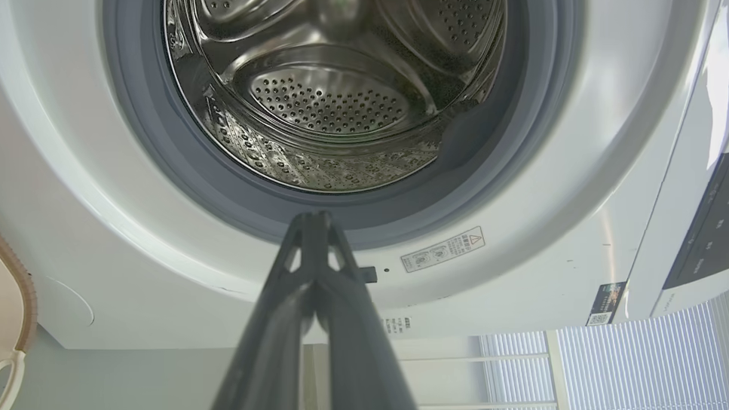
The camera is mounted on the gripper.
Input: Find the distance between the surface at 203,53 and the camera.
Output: 62.2 centimeters
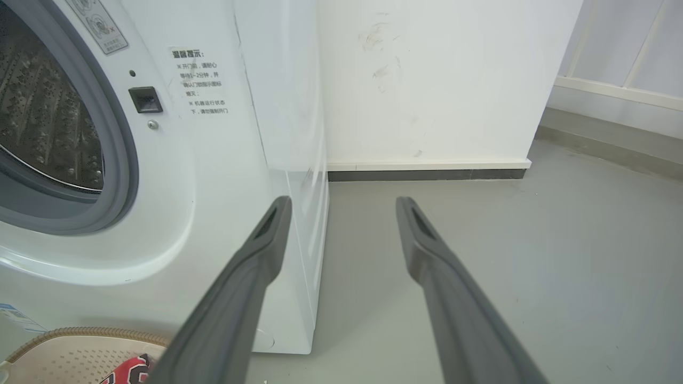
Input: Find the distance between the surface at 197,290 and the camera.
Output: 36.1 centimeters
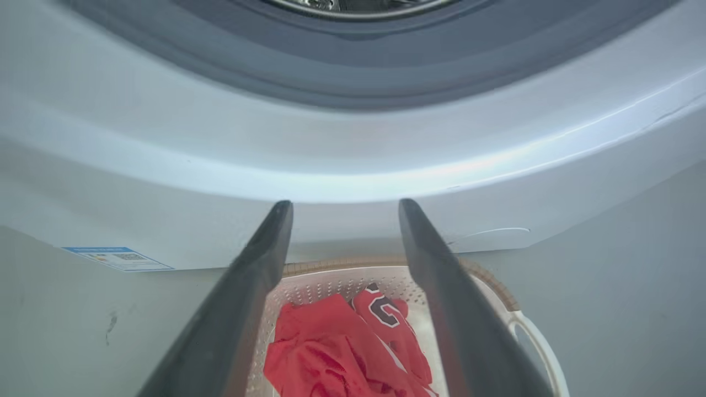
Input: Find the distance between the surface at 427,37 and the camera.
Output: 15.2 centimeters
